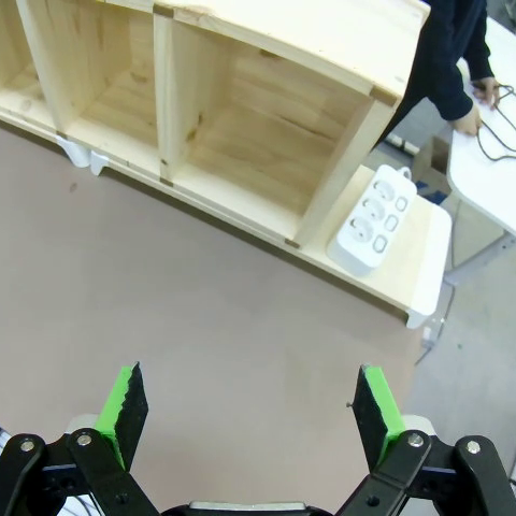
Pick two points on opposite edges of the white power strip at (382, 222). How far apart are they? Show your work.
Actual size ≈ 7.0 cm
Edge pixels: (355, 205), (397, 232)
Size in the image = √((397 - 355)² + (232 - 205)²) = 50 px
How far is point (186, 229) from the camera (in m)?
0.567
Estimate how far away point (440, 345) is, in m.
1.511
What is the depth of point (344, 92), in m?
0.476
